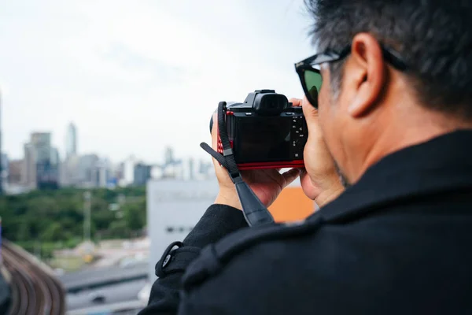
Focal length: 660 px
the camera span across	118 millimeters.
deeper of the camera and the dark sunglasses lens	The camera.
